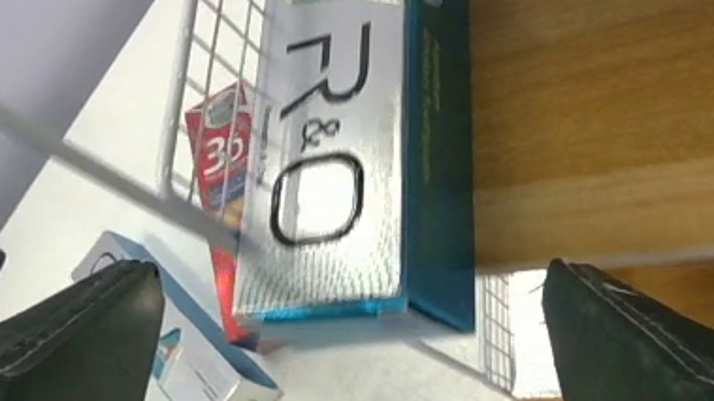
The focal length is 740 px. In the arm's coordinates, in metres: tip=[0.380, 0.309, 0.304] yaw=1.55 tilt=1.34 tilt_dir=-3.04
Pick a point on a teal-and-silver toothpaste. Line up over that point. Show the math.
Teal-and-silver toothpaste: pixel (358, 102)
Spot straight below the gripper: (377, 290)
Offset right in the picture ~ -0.003 m
Offset up in the picture ~ 0.048 m
Picture right, in the arm's axes = (cos(yaw), sin(yaw)) = (cos(1.55), sin(1.55)) = (0.021, 1.000)
Picture up, in the arm's axes = (-sin(yaw), cos(yaw)) = (-1.000, 0.021)
Move = offset right * picture right + offset up * picture up = -0.003 * (0.021, 1.000) + 0.048 * (-1.000, 0.021) = (-0.048, -0.002) m
Target = tip + move = (0.380, 0.309) + (-0.048, -0.002) = (0.332, 0.307) m
Distance to move = sqrt((-0.048)**2 + (-0.002)**2) = 0.048 m
Lined up before moving (within 0.02 m)? 0.048 >= 0.02, so no
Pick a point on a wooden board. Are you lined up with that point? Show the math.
Wooden board: pixel (697, 8)
Spot straight below the gripper: (377, 290)
Offset right in the picture ~ 0.078 m
Offset up in the picture ~ 0.073 m
Picture right, in the arm's axes = (cos(yaw), sin(yaw)) = (cos(1.55), sin(1.55)) = (0.021, 1.000)
Picture up, in the arm's axes = (-sin(yaw), cos(yaw)) = (-1.000, 0.021)
Move = offset right * picture right + offset up * picture up = 0.078 * (0.021, 1.000) + 0.073 * (-1.000, 0.021) = (-0.071, 0.080) m
Target = tip + move = (0.380, 0.309) + (-0.071, 0.080) = (0.309, 0.389) m
Distance to move = sqrt((-0.071)**2 + 0.080**2) = 0.107 m
Lined up (within 0.02 m)? 0.107 >= 0.02, so no
